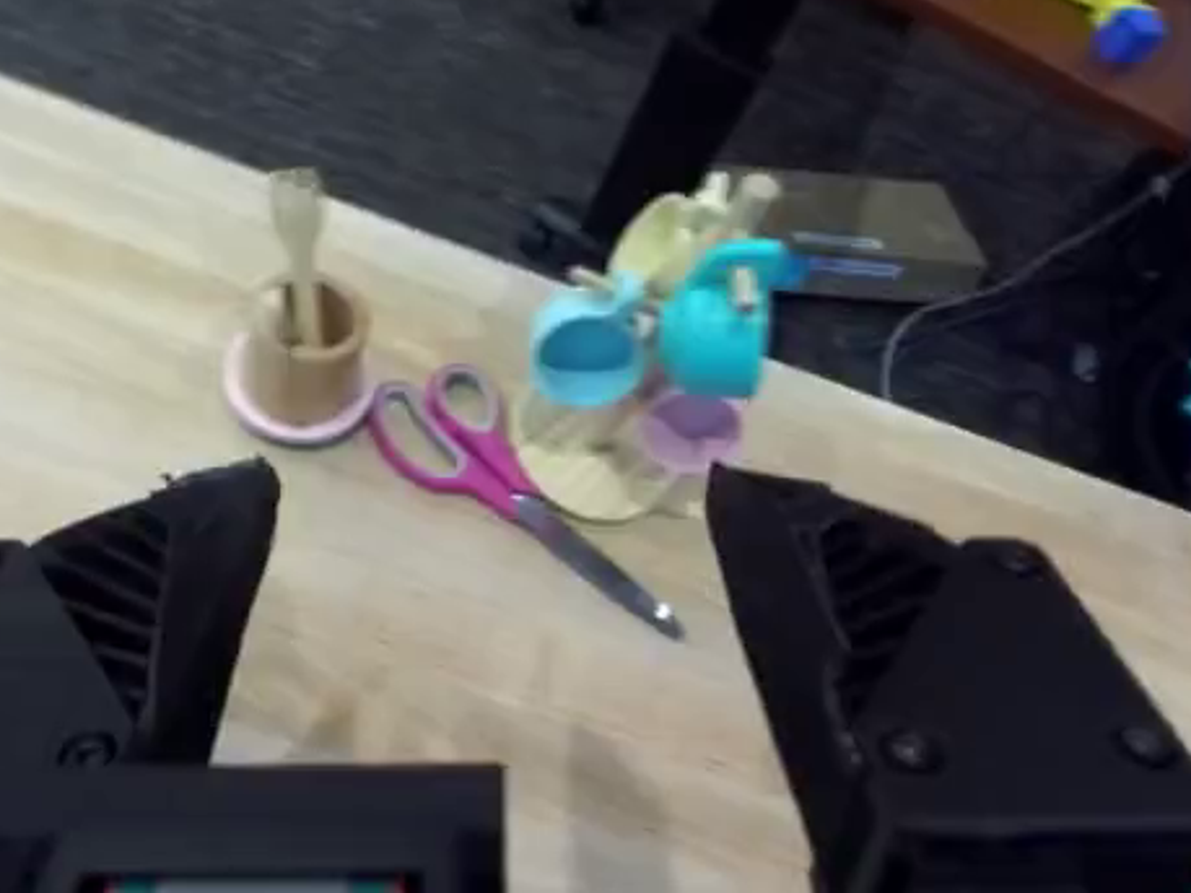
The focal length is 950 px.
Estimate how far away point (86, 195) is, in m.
0.550
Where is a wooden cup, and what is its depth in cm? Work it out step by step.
Location: (302, 377)
Edges: (248, 347), (361, 357)
Size in the image = √((361 − 248)² + (357 − 347)²) = 113 px
True size ≈ 5.5 cm
Distance from the camera = focal length × true size / size in the image = 950 × 5.5 / 113 = 46.2 cm
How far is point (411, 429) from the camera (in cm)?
51.7
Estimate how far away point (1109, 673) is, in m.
0.104
